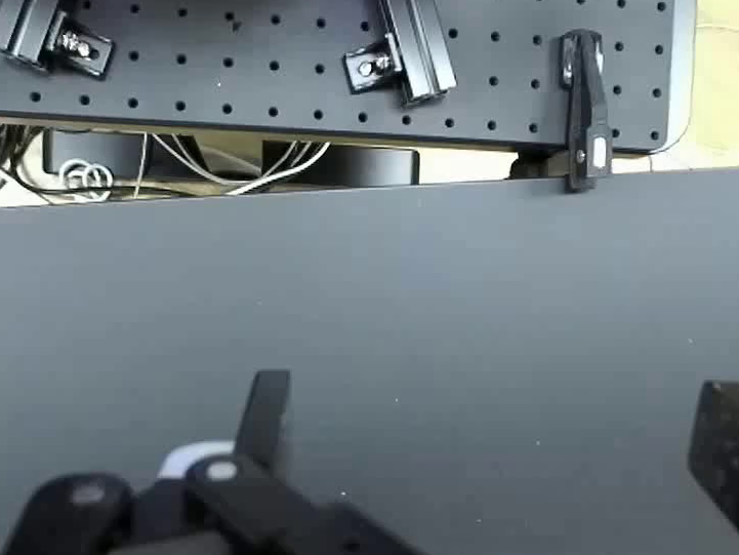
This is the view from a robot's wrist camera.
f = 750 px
Operator: Is the black perforated metal plate at (270,78) nearer than 89 cm to the camera or not?
Robot: Yes
Operator: In terms of distance from the camera, does the surface at (188,496) exceed the matte-black counter at (454,305)?
Robot: No
Operator: What's the distance to the surface at (505,220) from the camera position, in cm? Use a full sentence.
Robot: Measured from the camera, the surface at (505,220) is 53 cm away.
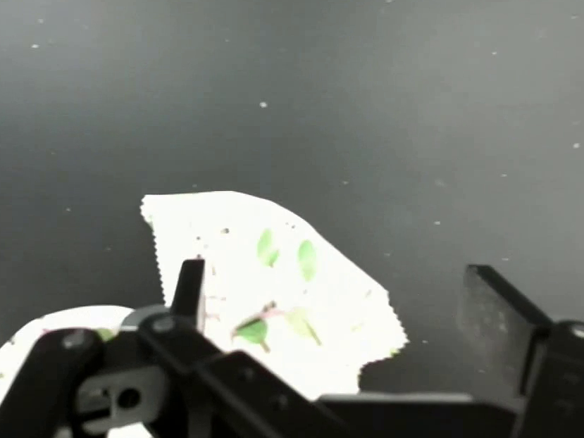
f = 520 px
Operator: Is the cloth at (280,271) nearer than 16 cm to the camera or not?
Robot: No
Operator: In terms of distance from the camera, does the surface at (575,191) exceed the surface at (213,402)?
Robot: Yes
Operator: What's the distance to the surface at (137,405) from the camera position, in cm? Use a full sentence.
Robot: Measured from the camera, the surface at (137,405) is 11 cm away.
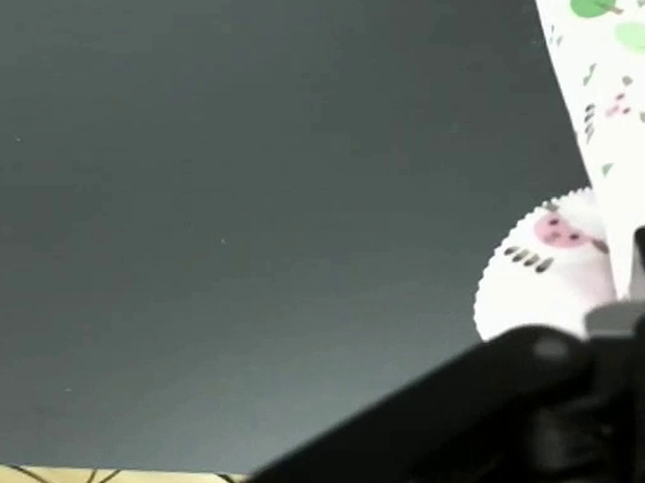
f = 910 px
Operator: Is the surface at (9,388) nearer than 160 cm to the camera or not?
Robot: Yes
Operator: In terms of distance from the camera, does the surface at (121,338) exceed the surface at (288,42)?
Robot: Yes
Operator: What's the distance to the surface at (443,179) from the camera position, in cm? Use a full sentence.
Robot: Measured from the camera, the surface at (443,179) is 44 cm away.
